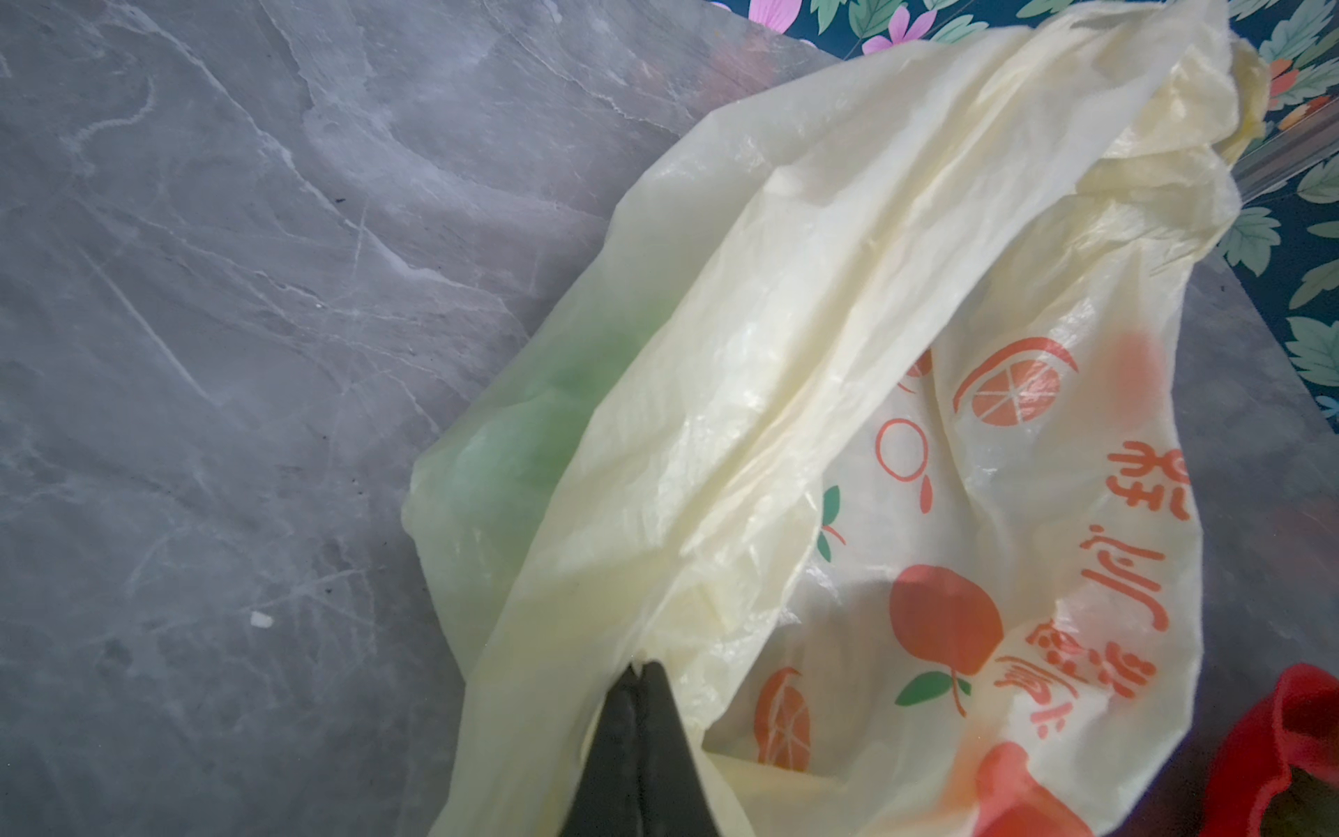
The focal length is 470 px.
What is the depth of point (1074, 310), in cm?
20.5
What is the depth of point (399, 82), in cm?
22.1
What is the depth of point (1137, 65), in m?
0.115
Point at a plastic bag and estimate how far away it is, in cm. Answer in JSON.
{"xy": [983, 196], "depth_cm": 9.9}
